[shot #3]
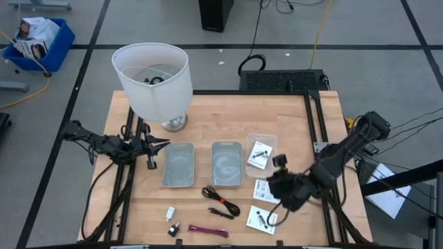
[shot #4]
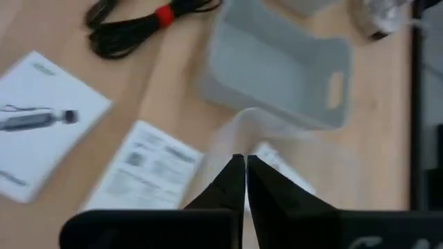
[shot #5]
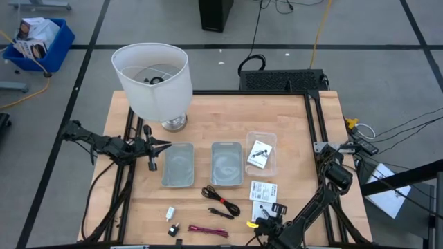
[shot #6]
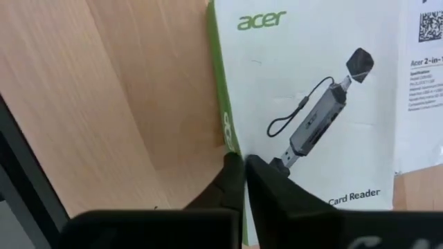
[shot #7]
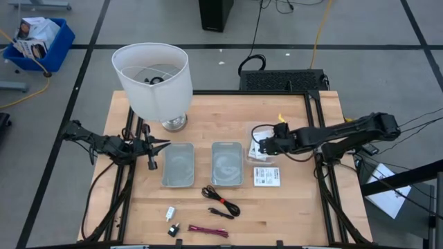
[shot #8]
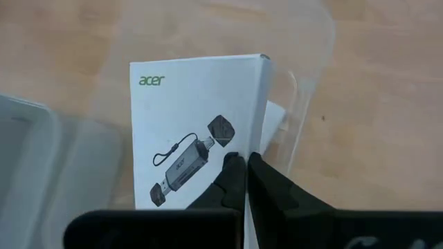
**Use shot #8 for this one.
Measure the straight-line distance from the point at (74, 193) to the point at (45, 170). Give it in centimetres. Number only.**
4.7

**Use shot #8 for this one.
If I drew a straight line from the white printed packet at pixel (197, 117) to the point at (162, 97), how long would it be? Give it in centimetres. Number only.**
2.5

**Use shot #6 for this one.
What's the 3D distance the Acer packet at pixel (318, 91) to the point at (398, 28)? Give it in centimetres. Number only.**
4.3

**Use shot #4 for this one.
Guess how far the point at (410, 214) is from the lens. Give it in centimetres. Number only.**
3.4

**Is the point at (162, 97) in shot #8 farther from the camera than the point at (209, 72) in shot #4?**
No.

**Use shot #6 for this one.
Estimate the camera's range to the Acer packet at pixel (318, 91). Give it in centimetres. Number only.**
10.1

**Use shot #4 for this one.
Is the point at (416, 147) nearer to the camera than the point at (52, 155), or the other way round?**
point at (52, 155)

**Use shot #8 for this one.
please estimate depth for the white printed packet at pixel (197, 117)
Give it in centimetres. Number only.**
11.9

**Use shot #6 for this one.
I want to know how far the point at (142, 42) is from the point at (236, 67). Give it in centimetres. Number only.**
4.2

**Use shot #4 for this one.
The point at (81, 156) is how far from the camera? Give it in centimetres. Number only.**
22.3

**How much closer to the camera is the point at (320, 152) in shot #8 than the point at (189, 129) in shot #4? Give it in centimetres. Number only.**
9.6

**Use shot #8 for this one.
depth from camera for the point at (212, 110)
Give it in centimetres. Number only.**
11.5

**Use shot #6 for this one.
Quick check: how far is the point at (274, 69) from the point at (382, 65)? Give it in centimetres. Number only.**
5.0

